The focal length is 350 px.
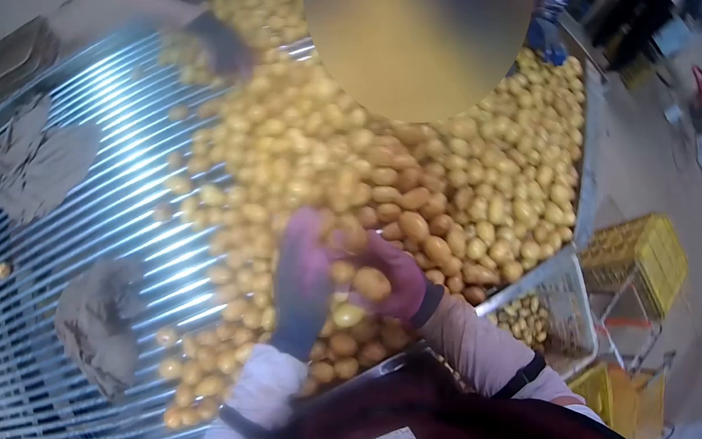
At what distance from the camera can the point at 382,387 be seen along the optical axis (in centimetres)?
49.2

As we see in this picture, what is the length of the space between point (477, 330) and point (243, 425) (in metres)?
0.31

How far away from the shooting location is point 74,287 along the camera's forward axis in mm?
541

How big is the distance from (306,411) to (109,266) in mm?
458

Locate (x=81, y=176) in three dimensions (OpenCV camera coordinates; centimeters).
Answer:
(-59.0, -8.6, 59.9)

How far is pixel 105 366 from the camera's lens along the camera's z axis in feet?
1.63

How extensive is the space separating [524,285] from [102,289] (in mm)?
793

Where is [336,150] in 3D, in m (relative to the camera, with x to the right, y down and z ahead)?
(-0.026, -0.124, 0.622)

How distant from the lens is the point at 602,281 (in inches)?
41.08

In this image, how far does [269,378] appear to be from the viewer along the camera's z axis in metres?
0.38

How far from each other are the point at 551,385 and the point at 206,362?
20.45 inches

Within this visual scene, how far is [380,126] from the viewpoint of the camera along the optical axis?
2.168ft

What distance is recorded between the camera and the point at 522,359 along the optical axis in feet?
1.25

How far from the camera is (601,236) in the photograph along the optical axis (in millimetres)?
1232

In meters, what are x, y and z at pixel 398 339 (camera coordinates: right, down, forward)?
(0.077, 0.190, 0.529)

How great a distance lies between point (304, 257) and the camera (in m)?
0.39

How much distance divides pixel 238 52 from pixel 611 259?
135.9 centimetres
